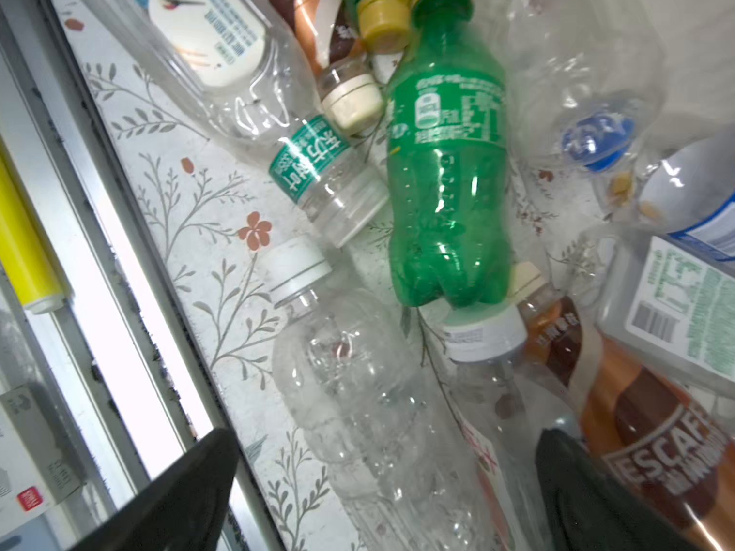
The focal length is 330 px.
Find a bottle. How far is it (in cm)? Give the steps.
Position in the image: (449, 245)
Opposite edges: (388, 144), (504, 141)
Size in the image = √((504 − 388)² + (144 − 141)²) = 116 px
Actual size ≈ 5.4 cm
Distance = focal length × actual size ÷ size in the image = 330 × 5.4 ÷ 116 = 15.4 cm
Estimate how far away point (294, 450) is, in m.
0.186
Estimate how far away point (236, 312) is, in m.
0.183
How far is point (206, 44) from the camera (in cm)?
12.9
